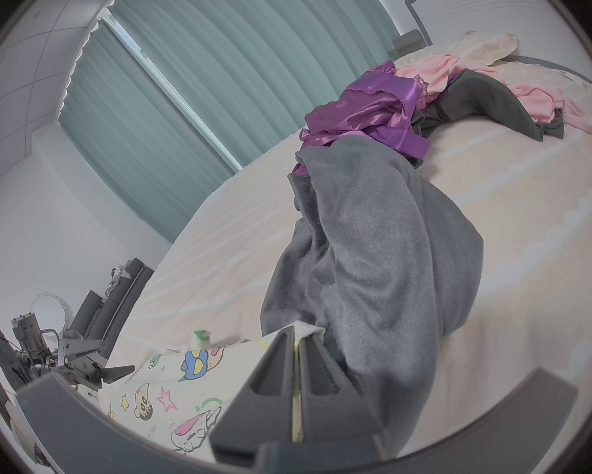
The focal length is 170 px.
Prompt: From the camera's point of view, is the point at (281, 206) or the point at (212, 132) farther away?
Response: The point at (212, 132).

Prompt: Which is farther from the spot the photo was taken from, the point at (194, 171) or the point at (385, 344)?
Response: The point at (194, 171).

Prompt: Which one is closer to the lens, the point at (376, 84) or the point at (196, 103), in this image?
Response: The point at (376, 84).

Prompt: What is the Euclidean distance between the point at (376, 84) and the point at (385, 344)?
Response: Approx. 224 millimeters.

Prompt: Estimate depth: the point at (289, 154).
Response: Approx. 596 millimeters.

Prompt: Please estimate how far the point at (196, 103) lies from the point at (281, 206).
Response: Approx. 1522 millimeters.

